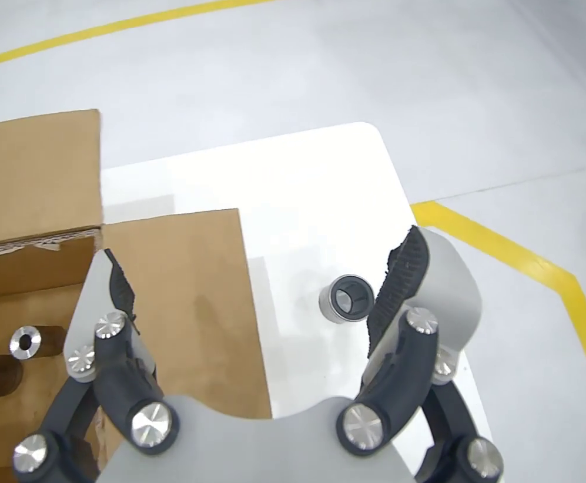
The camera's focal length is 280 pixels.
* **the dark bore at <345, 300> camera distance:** 32.4 cm
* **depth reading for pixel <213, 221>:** 23.5 cm
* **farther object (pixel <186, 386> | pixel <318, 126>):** pixel <318, 126>
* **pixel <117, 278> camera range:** 9.7 cm
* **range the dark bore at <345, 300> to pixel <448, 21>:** 192.4 cm
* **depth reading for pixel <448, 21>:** 149.9 cm
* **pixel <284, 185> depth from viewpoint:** 42.8 cm
